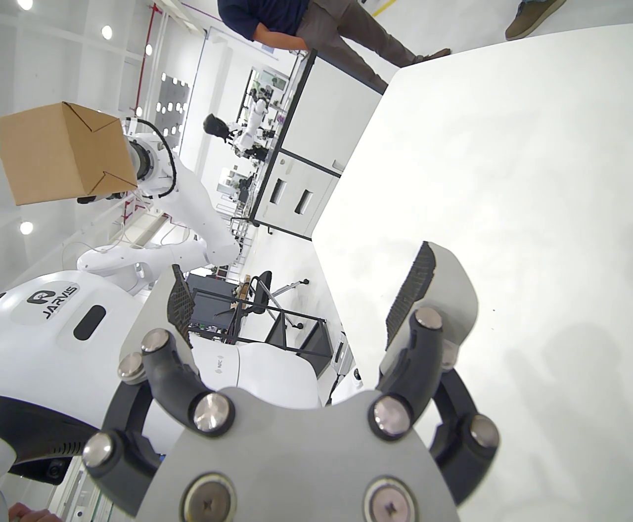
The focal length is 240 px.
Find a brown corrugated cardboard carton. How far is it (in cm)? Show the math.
Pixel: (60, 151)
Edge pixels: (60, 103), (71, 198)
Apparent size = sqrt((71 - 60)^2 + (198 - 103)^2) = 96 px
Real size ≈ 8.2 cm
Distance from the camera = focal length * real size / apparent size = 240 * 8.2 / 96 = 20.5 cm
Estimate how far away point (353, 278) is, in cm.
56.5
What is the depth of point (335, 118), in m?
0.948
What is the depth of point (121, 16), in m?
4.026
